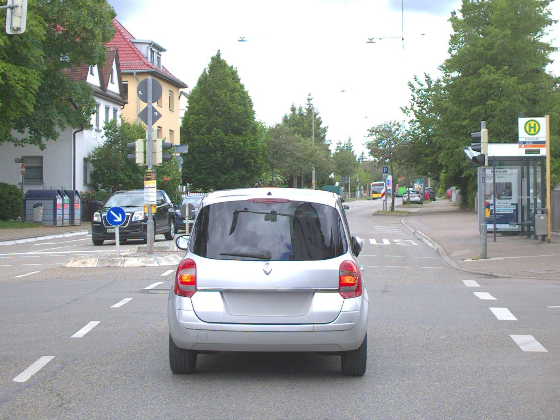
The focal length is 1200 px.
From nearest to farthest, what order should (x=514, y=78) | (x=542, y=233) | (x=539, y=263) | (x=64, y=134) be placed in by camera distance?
(x=539, y=263) → (x=542, y=233) → (x=64, y=134) → (x=514, y=78)

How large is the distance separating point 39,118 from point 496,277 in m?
32.3

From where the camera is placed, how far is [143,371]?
34.5 ft

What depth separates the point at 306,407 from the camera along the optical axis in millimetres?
8837

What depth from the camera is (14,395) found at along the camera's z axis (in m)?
9.15

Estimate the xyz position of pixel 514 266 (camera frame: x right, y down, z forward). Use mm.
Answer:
(5119, 1235, 26191)

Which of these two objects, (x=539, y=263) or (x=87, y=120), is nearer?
(x=539, y=263)

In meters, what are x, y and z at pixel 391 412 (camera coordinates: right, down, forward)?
(0.82, 1.48, 8.85)

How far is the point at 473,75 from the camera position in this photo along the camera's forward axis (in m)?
70.7

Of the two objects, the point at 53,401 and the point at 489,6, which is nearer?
the point at 53,401

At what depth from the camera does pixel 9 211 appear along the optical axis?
55207mm

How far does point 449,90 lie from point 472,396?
67946 mm

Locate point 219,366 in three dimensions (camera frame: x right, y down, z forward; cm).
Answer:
(-49, 127, 982)

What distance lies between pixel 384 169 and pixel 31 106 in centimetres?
2875

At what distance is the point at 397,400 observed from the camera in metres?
9.24

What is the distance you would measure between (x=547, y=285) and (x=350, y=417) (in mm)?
14027

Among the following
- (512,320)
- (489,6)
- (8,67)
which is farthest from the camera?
(489,6)

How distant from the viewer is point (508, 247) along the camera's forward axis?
32.2 meters

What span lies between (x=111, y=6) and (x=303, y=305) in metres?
46.7

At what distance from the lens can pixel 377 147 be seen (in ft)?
239

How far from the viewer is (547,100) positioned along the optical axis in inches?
2854

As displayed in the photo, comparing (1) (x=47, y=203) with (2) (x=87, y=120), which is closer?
(1) (x=47, y=203)

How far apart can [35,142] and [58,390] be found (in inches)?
2130
